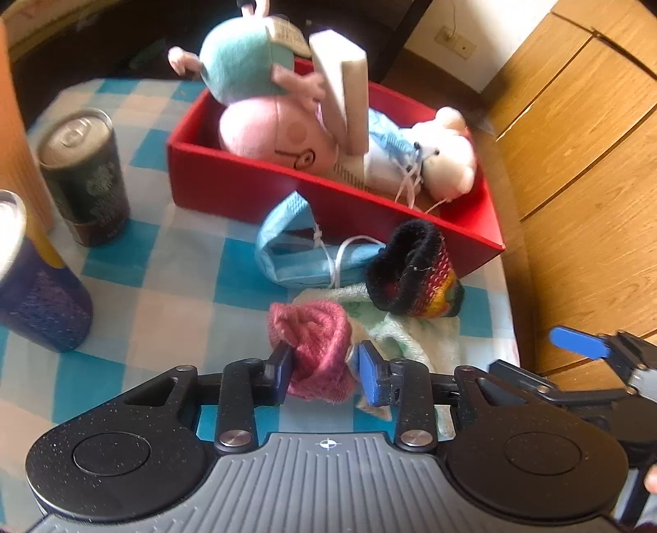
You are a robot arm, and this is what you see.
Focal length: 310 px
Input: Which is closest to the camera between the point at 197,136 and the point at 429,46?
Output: The point at 197,136.
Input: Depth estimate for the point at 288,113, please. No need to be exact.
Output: 20 cm.
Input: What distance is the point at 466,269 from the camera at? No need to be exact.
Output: 27 cm.
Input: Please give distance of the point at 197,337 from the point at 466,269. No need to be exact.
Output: 24 cm.
